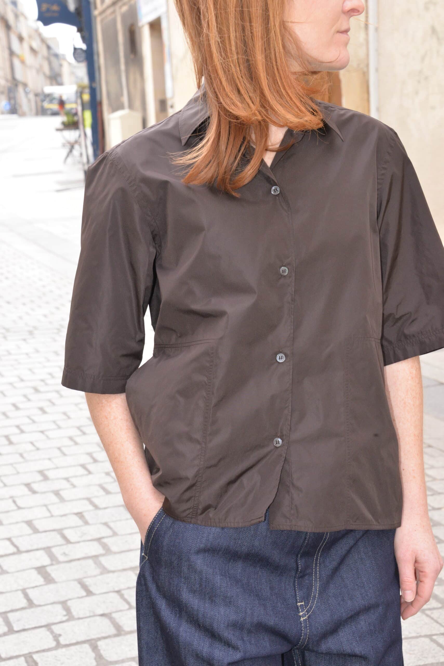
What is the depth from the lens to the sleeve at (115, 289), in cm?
188.0
